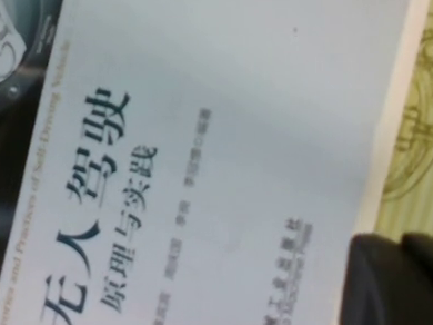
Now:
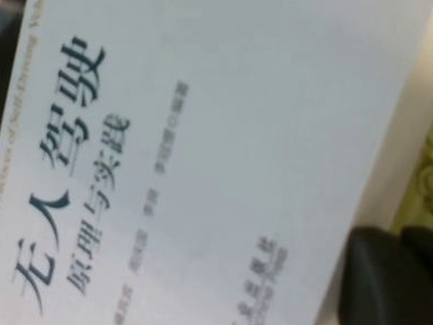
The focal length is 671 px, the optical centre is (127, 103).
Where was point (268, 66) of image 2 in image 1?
[145, 120]
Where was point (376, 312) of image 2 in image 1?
on the gripper
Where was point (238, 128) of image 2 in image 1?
[129, 162]
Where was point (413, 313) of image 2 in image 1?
on the gripper
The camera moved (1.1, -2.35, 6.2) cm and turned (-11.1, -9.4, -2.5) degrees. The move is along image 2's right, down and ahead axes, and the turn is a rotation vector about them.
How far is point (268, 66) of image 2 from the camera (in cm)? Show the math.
Same point in image 1: (145, 120)
Lens distortion: small
With the camera's turn undone = (145, 120) rotated by (11.1, 9.4, 2.5) degrees = (260, -9)
Disparity in y = -9 − 66 = -75 px
Pixels from centre = -9 − 103 = -112 px
Depth = (focal length × move down − pixels from centre × move ahead) / disparity = (671 × (-2.35) − (-112) × 6.2) / (-75) = (-1576.85 − (-694.4)) / (-75) = -882.45 / (-75) = 11.8 cm
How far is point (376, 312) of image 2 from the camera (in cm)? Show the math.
Same point in image 1: it moves with the camera, so can't triangulate
Depth by eye ≈ 9.5 cm
